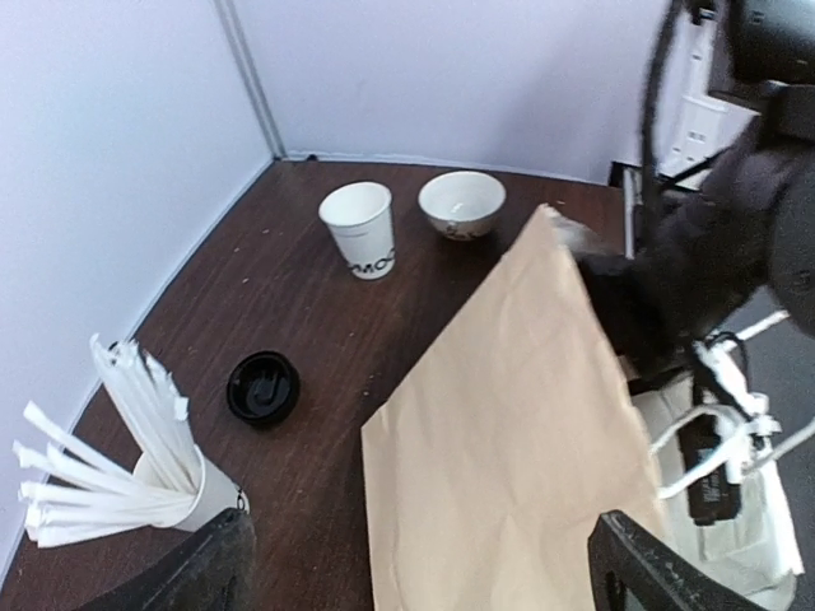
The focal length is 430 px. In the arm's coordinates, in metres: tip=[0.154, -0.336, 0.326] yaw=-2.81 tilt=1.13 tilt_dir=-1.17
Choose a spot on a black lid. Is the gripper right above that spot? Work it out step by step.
Black lid: at (264, 382)
Going straight down, the gripper lands at: (471, 596)
Error right in the picture: about -0.231 m
Error up in the picture: about 0.231 m
Picture right, in the arm's axes = (cos(yaw), sin(yaw)) = (cos(-2.81), sin(-2.81)) = (-0.946, -0.326)
Picture up, in the arm's axes = (-sin(yaw), cos(yaw)) = (0.326, -0.946)
Move = error right * picture right + error up * picture up = -0.231 * (-0.946, -0.326) + 0.231 * (0.326, -0.946) = (0.294, -0.143) m
Target = tip + move = (0.154, -0.336) + (0.294, -0.143) = (0.448, -0.479) m
Length of the move = sqrt(0.294^2 + (-0.143)^2) = 0.327 m
Lined up (within 0.02 m)? 0.327 >= 0.02, so no
